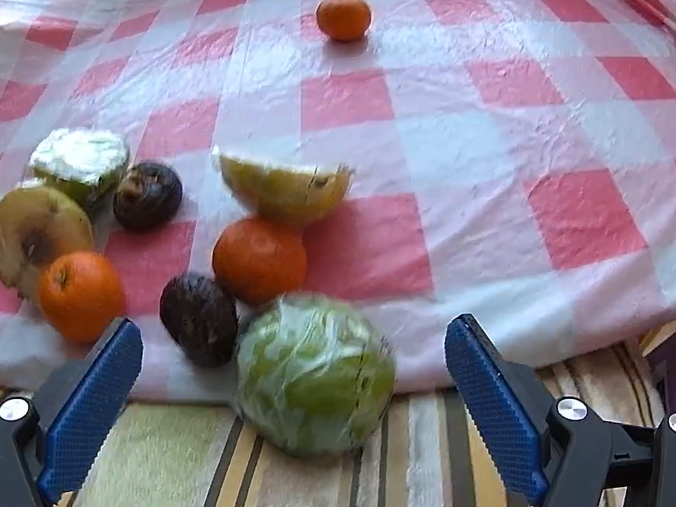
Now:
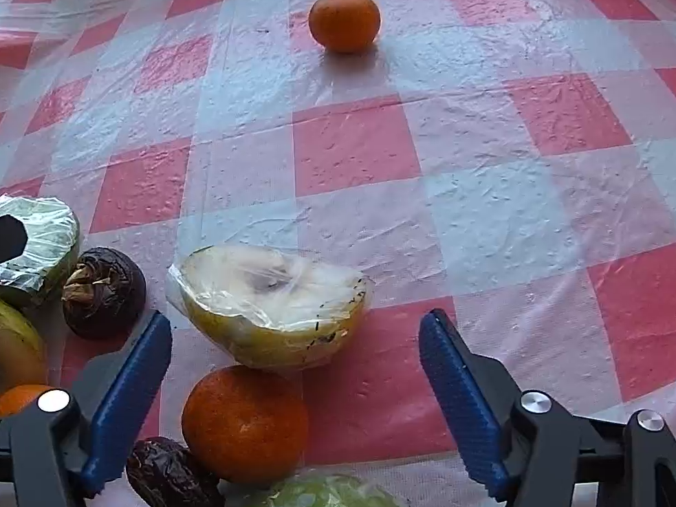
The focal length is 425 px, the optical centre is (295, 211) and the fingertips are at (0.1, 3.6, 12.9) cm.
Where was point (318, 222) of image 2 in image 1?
[317, 147]
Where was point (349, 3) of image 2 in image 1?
[348, 2]
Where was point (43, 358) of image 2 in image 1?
[92, 240]
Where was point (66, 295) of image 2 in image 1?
[120, 188]
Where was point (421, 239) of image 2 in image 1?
[393, 156]
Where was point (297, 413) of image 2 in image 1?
[298, 248]
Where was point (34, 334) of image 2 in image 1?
[88, 220]
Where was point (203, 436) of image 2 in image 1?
[228, 258]
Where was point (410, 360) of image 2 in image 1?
[383, 233]
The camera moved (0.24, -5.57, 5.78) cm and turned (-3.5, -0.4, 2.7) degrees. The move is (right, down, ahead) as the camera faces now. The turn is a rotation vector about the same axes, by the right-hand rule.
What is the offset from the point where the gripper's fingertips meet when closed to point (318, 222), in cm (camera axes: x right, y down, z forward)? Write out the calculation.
Same point in image 1: (317, 147)
Lens distortion: small
Corrected for the turn = (317, 147) rotated by (3.5, 0.4, -2.7) degrees = (317, 119)
Parallax in y = 119 - 222 = -103 px
Pixels from centre = 119 - 211 = -92 px
Depth = (focal length × move down - pixels from centre × move ahead) / parallax = (425 × (-5.57) - (-92) × 5.78) / (-103) = (-2367.25 - (-531.76)) / (-103) = -1835.49 / (-103) = 17.8 cm
Right of the camera = (x - centre x) × depth / focal length = (318 - 295) × 17.8 / 425 = 1.0 cm
Down from the camera = (y - centre y) × depth / focal length = (222 - 211) × 17.8 / 425 = 0.5 cm
From the fingertips = (right, down, depth) - fingertips = (1.0, 0.5, 17.8) - (0.1, 3.6, 12.9) = (0.9, -3.1, 4.9) cm
Between the fingers? no
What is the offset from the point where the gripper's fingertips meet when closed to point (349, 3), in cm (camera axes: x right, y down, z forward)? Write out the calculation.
Same point in image 1: (348, 2)
Lens distortion: too large to triangulate
Estimated depth ≈ 21.8 cm
Right of the camera ≈ 3.0 cm
Down from the camera ≈ -11.7 cm
From the fingertips = (right, down, depth) - fingertips = (3.0, -11.7, 21.8) - (0.1, 3.6, 12.9) = (2.9, -15.3, 8.9) cm
Between the fingers? no
